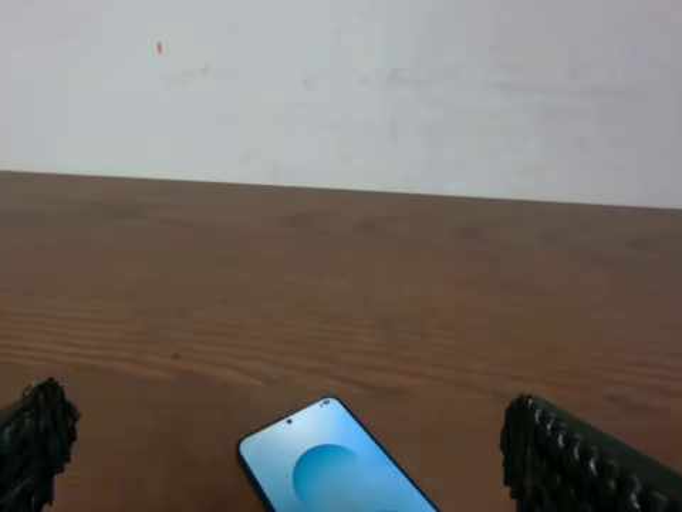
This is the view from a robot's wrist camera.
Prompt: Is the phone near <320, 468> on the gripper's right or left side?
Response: Pretty sure it's right.

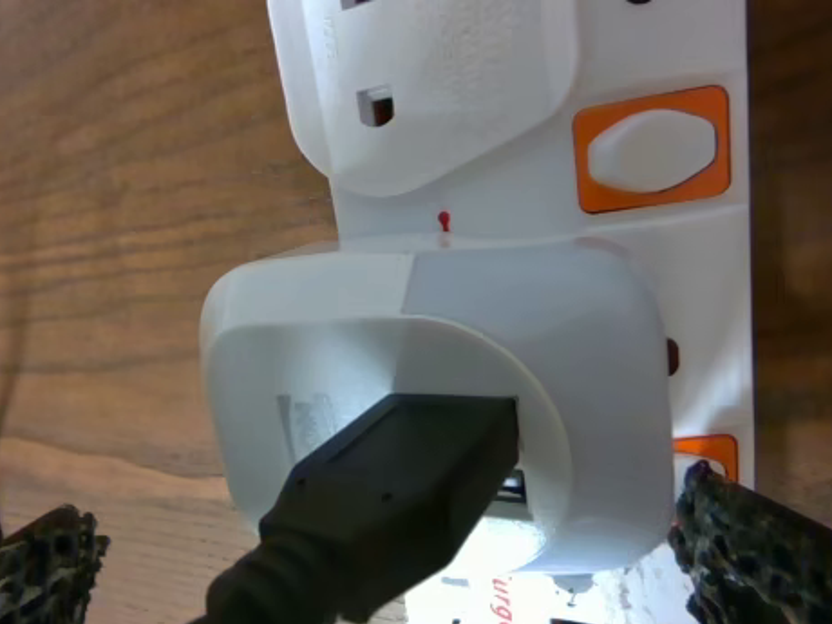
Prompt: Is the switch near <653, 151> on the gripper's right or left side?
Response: Pretty sure it's right.

